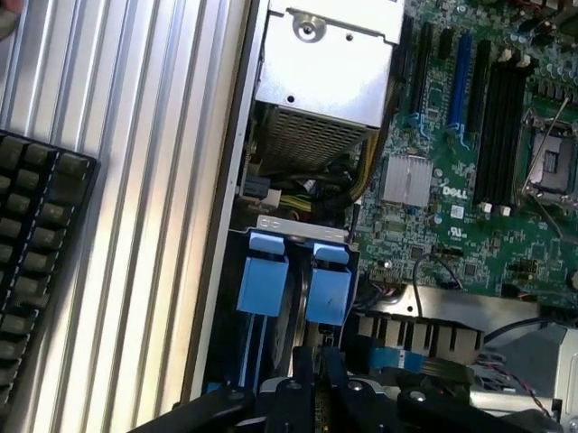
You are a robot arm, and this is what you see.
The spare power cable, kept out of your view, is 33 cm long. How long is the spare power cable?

The spare power cable is 33 cm long.

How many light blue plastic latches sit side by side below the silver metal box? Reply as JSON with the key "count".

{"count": 2}

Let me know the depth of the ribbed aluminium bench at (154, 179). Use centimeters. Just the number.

31.4

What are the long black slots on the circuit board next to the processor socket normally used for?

Holding memory modules

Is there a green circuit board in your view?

Yes, there is a green circuit board on the right side of the view.

